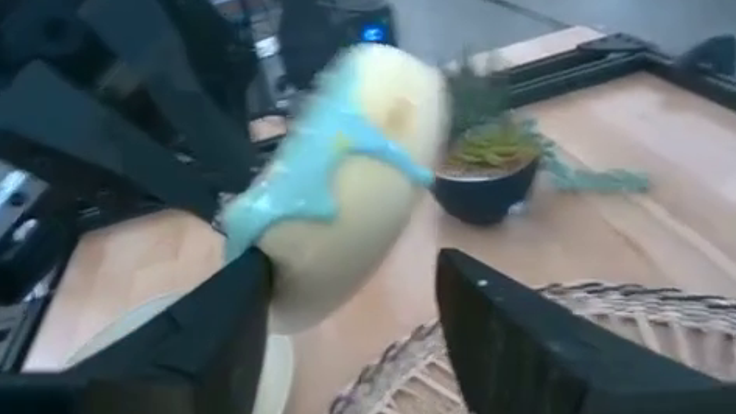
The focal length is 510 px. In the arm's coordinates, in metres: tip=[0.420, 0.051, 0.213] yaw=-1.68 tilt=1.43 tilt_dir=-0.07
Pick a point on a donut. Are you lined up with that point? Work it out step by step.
Donut: pixel (335, 171)
Going straight down, the gripper lands at: (354, 282)
Offset right in the image ≈ 0.003 m
Offset up in the image ≈ 0.003 m
Image right, in the arm's axes = (cos(yaw), sin(yaw)) = (cos(-1.68), sin(-1.68)) = (-0.109, -0.994)
Image up, in the arm's axes = (-sin(yaw), cos(yaw)) = (0.994, -0.109)
Move = offset right * image right + offset up * image up = 0.003 * (-0.109, -0.994) + 0.003 * (0.994, -0.109) = (0.003, -0.003) m
New position = tip + move = (0.420, 0.051) + (0.003, -0.003) = (0.423, 0.048) m
Length of the move = sqrt(0.003^2 + (-0.003)^2) = 0.004 m
Lined up (within 0.02 m)? 0.004 < 0.02, so yes
